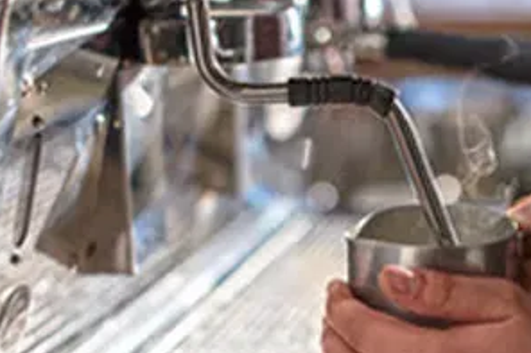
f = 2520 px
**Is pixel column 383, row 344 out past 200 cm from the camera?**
Nope.

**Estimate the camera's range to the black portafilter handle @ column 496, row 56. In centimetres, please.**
158.7 cm.

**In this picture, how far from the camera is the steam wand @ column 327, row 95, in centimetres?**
121.7 cm.

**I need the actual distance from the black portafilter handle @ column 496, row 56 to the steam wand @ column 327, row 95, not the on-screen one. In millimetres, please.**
384 mm.

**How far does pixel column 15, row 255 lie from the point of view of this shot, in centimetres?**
132.3 cm.

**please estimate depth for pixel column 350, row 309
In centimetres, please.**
121.4 cm.

